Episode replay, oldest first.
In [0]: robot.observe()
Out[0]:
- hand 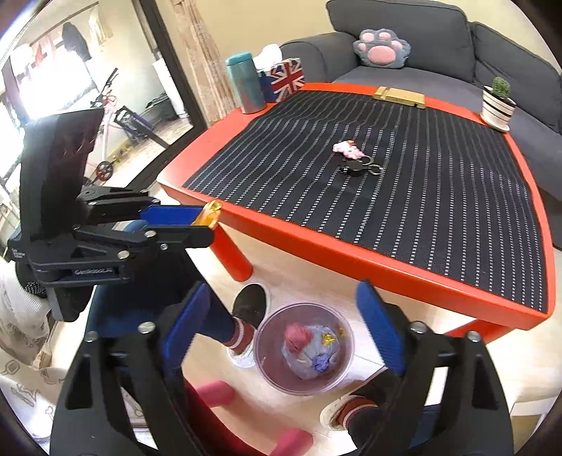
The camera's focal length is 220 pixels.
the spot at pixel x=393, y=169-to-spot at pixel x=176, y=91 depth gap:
1.007 m.
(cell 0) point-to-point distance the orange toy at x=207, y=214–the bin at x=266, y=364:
0.405 m.
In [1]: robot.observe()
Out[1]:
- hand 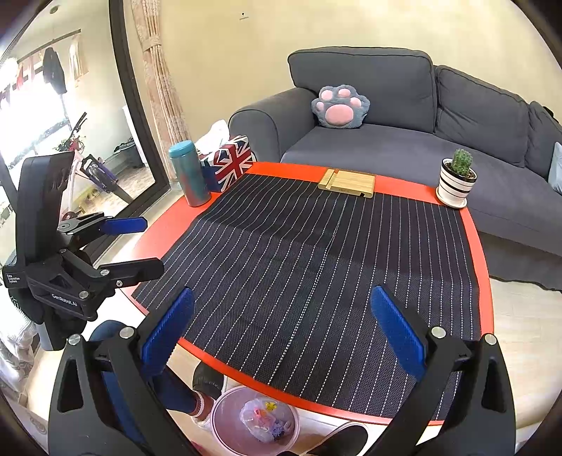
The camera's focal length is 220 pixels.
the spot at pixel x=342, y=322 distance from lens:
0.262 m.
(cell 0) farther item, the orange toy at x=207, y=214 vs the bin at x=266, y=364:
The bin.
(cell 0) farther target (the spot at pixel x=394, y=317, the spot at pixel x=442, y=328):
The spot at pixel x=442, y=328.
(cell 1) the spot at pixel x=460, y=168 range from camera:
0.333 m.
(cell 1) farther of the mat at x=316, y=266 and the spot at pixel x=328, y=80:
The spot at pixel x=328, y=80.
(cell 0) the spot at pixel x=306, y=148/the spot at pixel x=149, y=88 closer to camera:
The spot at pixel x=306, y=148.
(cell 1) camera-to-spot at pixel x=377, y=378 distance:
0.193 m.
